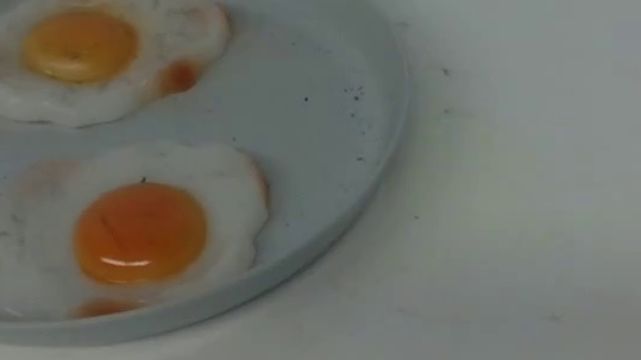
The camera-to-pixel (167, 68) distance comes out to 365mm.
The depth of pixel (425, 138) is 344mm.
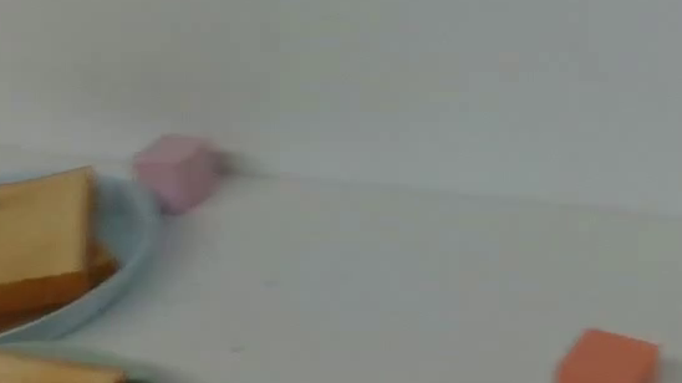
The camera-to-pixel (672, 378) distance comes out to 511mm.
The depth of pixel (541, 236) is 633mm.
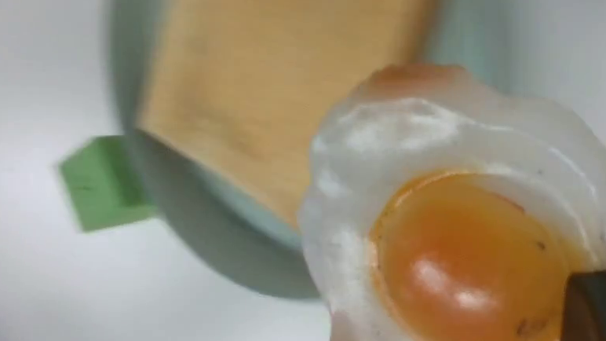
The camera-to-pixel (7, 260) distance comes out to 438mm.
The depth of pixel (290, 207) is 279mm.
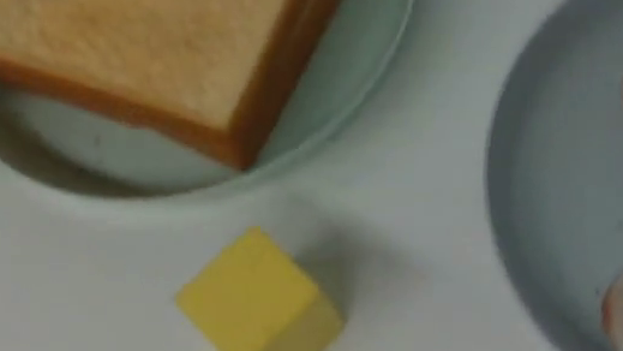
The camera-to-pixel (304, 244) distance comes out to 395mm.
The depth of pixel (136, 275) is 407mm.
